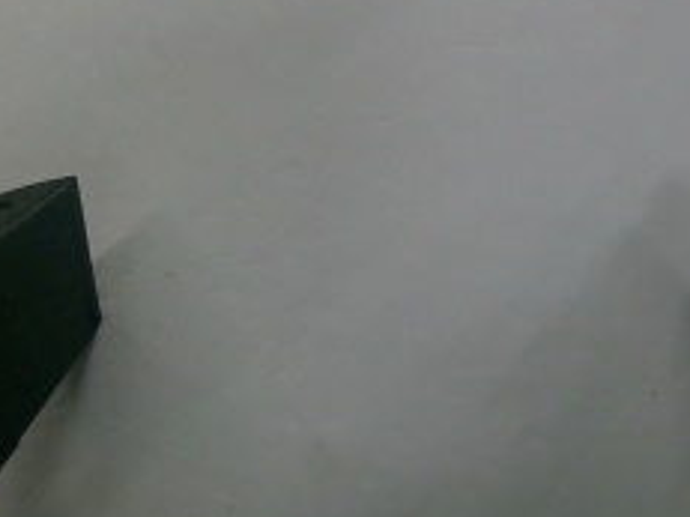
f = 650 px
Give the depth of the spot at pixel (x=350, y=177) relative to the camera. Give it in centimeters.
approx. 10.3 centimeters
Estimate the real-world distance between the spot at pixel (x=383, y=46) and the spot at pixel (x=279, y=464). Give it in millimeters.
approx. 71 millimeters
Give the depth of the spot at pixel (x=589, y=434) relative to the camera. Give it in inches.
approx. 3.5 inches
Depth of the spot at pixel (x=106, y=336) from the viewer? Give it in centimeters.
approx. 9.4 centimeters
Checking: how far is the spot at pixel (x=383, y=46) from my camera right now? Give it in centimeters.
approx. 11.2 centimeters
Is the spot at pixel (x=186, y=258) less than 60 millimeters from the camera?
no
